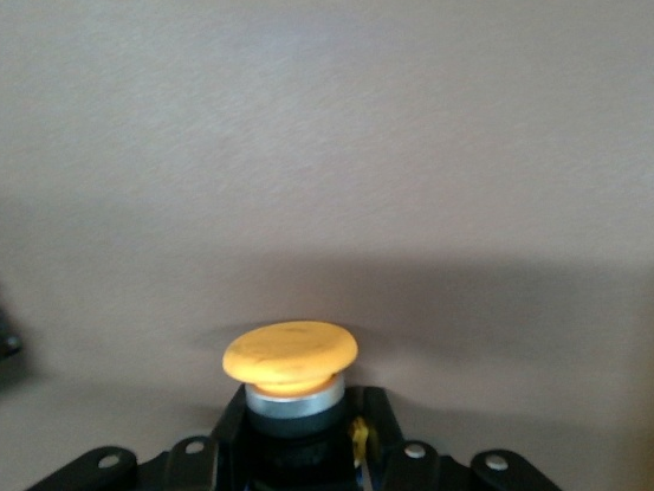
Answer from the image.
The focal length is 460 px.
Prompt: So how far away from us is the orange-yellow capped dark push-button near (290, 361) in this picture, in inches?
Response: Maybe 5.1 inches.

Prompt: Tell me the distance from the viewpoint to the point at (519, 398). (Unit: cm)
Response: Close to 15.1 centimetres.

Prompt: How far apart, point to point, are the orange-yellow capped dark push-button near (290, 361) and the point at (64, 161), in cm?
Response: They're about 10.0 centimetres apart.

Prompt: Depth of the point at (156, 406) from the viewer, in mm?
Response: 159 millimetres.

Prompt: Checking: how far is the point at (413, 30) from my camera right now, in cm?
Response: Roughly 14.2 centimetres from the viewpoint.

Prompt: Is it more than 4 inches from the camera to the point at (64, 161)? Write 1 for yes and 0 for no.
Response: 1

